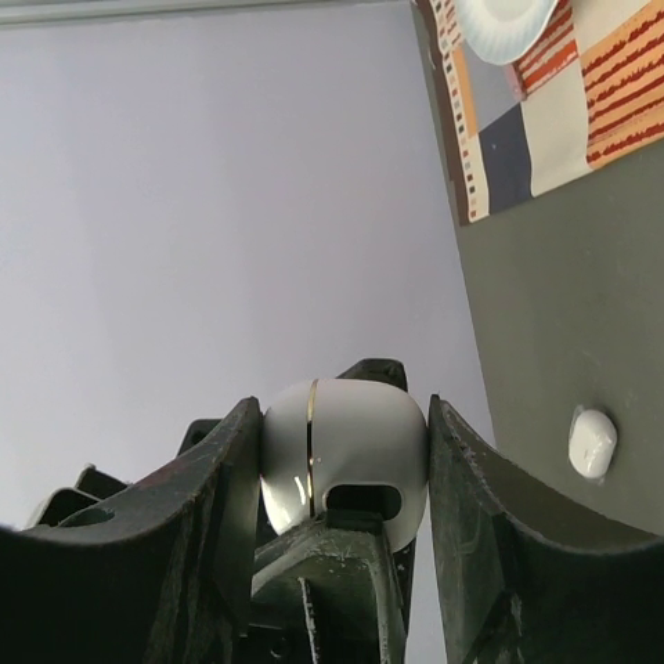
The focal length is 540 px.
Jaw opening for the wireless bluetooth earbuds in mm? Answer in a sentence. The width of the wireless bluetooth earbuds is 40 mm.
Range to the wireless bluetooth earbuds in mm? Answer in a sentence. The distance from the camera to the wireless bluetooth earbuds comes out to 464 mm.
